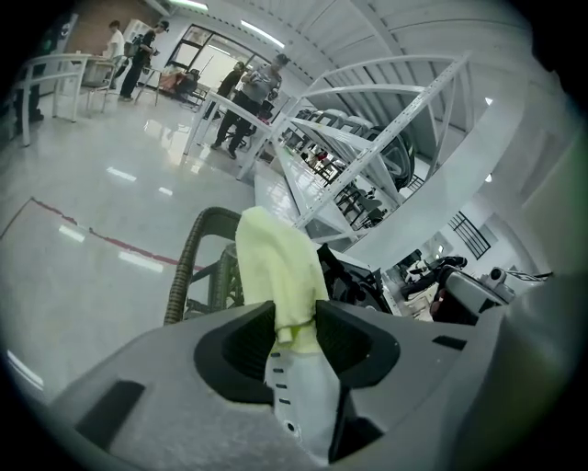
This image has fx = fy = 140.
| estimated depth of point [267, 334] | 3.2 inches |
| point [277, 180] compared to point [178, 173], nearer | point [178, 173] |
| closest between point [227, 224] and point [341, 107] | point [227, 224] |
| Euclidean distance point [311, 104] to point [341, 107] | 29.0 inches |
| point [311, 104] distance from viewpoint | 61.9 inches |
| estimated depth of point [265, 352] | 3.0 inches |
